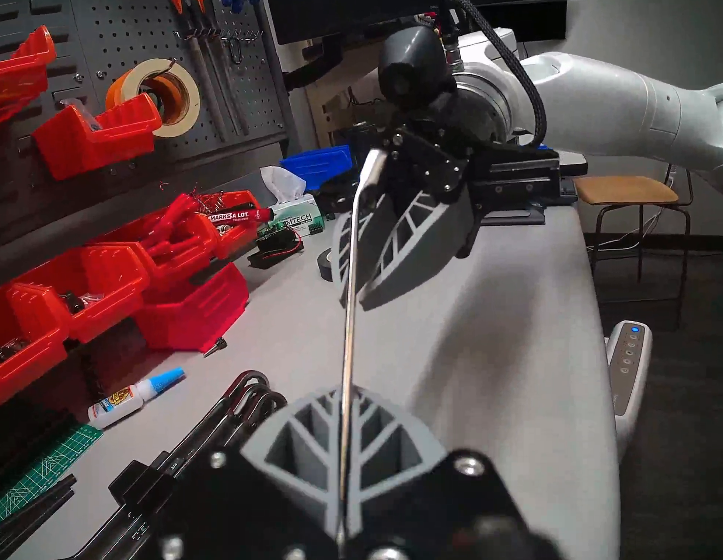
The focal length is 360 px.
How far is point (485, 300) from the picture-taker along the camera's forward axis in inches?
16.57

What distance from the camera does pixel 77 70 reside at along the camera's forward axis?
44.1 centimetres

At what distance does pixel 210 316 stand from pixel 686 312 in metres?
2.088

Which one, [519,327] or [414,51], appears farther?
[519,327]

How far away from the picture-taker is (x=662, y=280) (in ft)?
5.938

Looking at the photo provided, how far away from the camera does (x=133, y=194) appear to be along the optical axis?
1.792 feet

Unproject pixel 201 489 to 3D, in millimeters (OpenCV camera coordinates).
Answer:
(-33, 43, 67)

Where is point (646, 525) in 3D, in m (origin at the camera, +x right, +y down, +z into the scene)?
(0.800, 0.673, 0.803)

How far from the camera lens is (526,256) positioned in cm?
49.9

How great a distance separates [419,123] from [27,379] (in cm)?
39.9

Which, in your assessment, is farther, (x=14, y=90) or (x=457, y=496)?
(x=14, y=90)

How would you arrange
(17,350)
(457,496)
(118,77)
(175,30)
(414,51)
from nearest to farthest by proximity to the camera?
(457,496) → (414,51) → (17,350) → (118,77) → (175,30)

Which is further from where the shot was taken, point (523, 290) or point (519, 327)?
point (523, 290)

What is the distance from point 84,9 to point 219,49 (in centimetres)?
27.3

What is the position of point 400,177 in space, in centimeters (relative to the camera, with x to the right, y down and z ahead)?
(2.3, -5.8, 20.5)

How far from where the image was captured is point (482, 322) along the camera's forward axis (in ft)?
1.252

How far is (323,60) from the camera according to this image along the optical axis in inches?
31.09

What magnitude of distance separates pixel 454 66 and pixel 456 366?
251mm

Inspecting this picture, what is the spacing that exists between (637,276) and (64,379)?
2466mm

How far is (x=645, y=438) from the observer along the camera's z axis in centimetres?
105.1

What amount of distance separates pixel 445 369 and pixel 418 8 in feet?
2.126

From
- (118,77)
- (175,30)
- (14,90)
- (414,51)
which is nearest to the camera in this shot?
(414,51)

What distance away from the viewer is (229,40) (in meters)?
0.695
